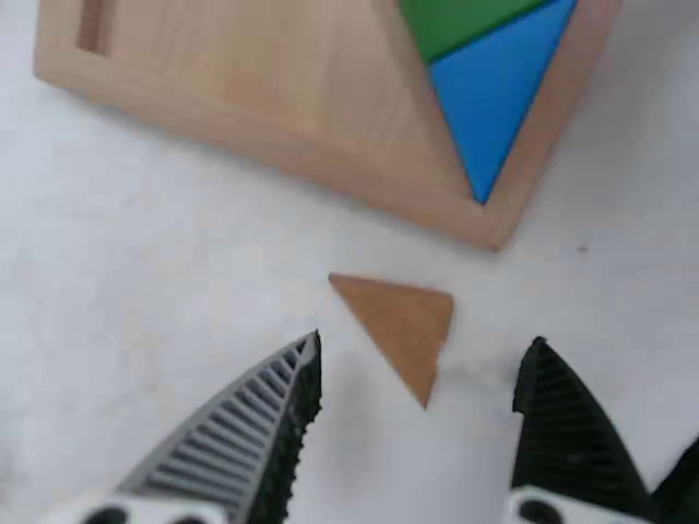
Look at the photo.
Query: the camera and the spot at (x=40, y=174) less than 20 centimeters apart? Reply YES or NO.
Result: YES
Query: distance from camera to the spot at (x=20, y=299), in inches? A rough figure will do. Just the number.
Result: 6
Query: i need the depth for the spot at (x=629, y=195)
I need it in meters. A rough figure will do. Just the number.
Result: 0.12
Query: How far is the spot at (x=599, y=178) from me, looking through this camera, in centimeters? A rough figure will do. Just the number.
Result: 12
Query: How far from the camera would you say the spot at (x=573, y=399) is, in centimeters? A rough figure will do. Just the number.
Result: 10
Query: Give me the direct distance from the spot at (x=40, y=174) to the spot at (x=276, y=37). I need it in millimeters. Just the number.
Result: 75
